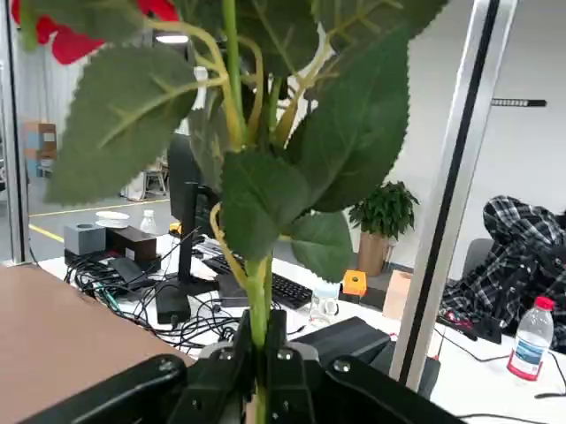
the point at 226,295 camera range (cm) ... 103.6
depth reading for the point at 111,260 (cm) ... 104.6
3D dist the point at 111,260 to the point at 30,381 (cm) ... 45.9
more distant of the point at 337,389 / the point at 181,177 ... point at 181,177
camera-nearest of the point at 95,389 and the point at 30,381 ... point at 95,389
range to the point at 279,287 (cm) ... 113.4
3D distance between the point at 279,287 and the point at 337,389 (cm) ... 105.3
